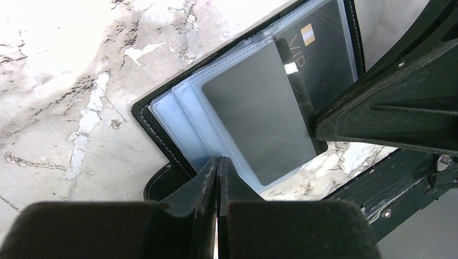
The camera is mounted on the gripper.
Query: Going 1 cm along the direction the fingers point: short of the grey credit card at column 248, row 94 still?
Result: yes
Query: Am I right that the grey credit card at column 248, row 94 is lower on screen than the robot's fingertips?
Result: no
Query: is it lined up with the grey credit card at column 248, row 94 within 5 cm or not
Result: yes
